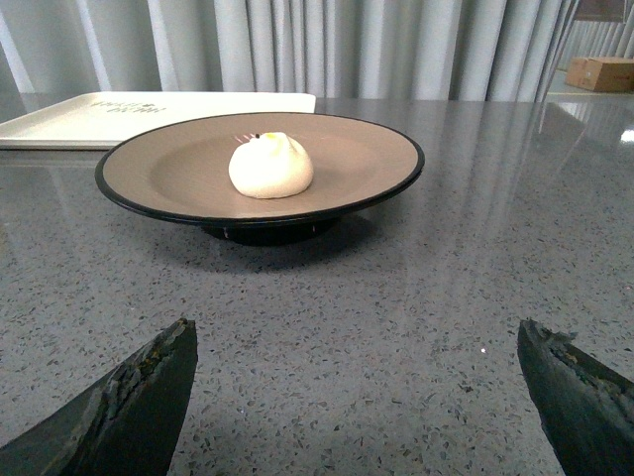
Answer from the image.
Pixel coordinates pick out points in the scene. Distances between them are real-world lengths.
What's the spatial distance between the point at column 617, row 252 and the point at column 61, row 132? Close to 59.1 cm.
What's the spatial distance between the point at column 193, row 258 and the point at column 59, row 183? Close to 20.6 cm.
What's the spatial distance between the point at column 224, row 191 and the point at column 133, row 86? Close to 56.7 cm.
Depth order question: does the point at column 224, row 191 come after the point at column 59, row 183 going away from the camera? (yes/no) no
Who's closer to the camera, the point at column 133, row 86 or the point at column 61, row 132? The point at column 61, row 132 is the nearer one.
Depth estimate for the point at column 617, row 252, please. It's roughly 25.9 cm from the lens.
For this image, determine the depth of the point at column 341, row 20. Depth: 63.3 cm.
